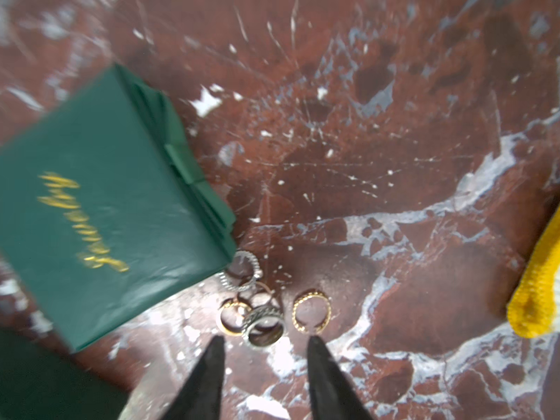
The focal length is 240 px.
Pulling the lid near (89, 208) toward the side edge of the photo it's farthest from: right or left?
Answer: right
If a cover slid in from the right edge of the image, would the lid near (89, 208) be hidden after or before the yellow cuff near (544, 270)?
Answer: after
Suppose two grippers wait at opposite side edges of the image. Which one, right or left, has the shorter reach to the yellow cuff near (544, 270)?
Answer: right
